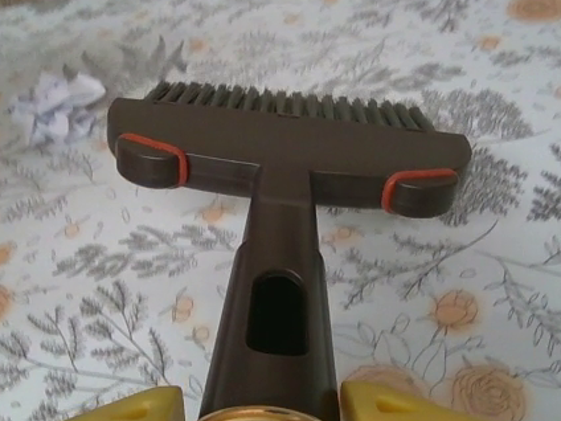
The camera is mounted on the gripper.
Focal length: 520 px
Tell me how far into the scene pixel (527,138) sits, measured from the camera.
approx. 290 mm

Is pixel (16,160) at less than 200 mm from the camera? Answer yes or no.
no

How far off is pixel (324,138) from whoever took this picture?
approx. 192 mm

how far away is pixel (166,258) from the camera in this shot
approx. 282 mm

